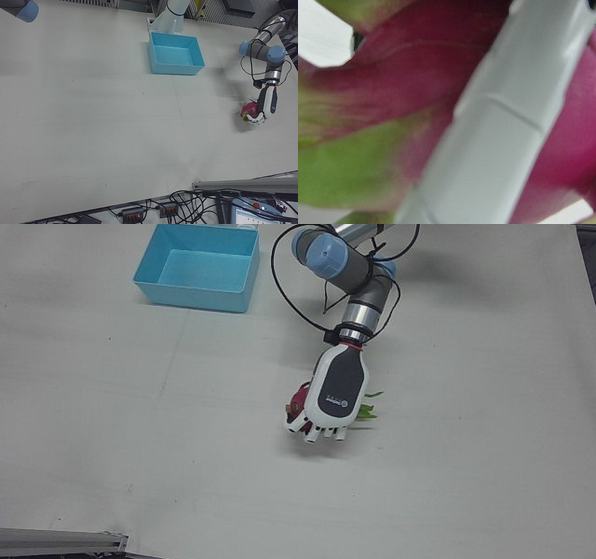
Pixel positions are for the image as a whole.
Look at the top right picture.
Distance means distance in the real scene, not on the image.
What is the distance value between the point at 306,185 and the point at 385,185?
2.1cm

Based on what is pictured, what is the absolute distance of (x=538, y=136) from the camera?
0.070 meters

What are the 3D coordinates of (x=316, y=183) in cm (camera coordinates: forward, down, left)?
(9.3, 1.8, 3.4)

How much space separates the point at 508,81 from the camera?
70 mm

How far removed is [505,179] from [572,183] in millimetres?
55

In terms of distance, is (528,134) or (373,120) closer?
(528,134)

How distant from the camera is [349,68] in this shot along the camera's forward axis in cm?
9.5

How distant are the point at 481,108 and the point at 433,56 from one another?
2.5 cm

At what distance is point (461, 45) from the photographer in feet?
0.290

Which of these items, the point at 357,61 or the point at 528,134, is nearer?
the point at 528,134

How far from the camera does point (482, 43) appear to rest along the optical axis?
8.8cm

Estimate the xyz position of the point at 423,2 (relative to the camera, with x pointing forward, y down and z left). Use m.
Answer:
(0.097, -0.031, 0.007)

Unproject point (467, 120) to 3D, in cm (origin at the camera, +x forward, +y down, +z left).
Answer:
(7.1, 0.2, -0.4)

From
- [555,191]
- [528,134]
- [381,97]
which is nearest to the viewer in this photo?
[528,134]

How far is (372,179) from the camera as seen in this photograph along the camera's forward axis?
0.301 ft

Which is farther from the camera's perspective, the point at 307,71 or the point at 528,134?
the point at 307,71

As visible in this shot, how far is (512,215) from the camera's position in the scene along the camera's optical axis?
0.115 m

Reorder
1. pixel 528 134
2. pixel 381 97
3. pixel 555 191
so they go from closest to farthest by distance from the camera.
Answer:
pixel 528 134 → pixel 381 97 → pixel 555 191

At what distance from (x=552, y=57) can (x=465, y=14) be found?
0.031 metres

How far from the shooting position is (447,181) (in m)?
0.069

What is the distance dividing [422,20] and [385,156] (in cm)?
3.7

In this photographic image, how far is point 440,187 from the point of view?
0.226 ft

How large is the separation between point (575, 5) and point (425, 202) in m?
0.049
